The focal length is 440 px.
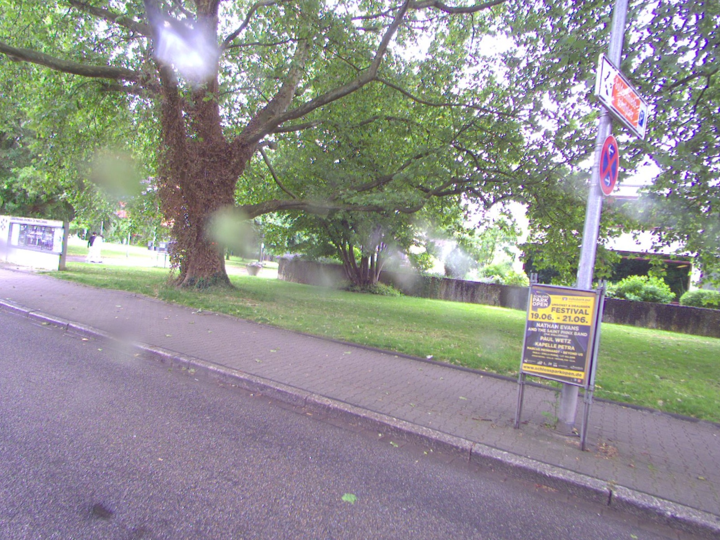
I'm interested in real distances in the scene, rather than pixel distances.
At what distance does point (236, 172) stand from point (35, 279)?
718cm

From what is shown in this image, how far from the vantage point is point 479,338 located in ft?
34.6

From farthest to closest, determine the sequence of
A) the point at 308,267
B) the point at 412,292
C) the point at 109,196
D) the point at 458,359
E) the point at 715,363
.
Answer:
the point at 308,267
the point at 412,292
the point at 109,196
the point at 715,363
the point at 458,359

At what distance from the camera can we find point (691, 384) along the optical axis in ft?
24.9

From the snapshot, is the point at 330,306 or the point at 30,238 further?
the point at 30,238

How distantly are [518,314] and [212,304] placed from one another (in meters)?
14.0

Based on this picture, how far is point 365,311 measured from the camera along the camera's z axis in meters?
14.2

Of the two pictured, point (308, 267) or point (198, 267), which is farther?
point (308, 267)

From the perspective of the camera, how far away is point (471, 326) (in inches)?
519

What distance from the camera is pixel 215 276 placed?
13.3m

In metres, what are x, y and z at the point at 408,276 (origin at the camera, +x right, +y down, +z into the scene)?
(2.93, 0.37, 27.12)

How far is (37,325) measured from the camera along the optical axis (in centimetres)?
794

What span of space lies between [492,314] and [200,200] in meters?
12.2

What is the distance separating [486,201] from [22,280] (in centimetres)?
1528

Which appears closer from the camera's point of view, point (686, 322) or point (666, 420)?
point (666, 420)

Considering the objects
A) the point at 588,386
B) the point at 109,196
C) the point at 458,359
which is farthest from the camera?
the point at 109,196

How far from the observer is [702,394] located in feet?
22.5

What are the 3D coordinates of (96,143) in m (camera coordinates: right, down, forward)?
(-10.61, -4.87, 17.59)

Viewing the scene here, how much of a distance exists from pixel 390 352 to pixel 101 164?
15.7 meters

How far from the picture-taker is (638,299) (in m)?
22.9

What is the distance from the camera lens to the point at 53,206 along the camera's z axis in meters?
29.1

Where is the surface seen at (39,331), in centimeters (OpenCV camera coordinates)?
(-549, 102, 738)

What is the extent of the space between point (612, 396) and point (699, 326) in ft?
65.2
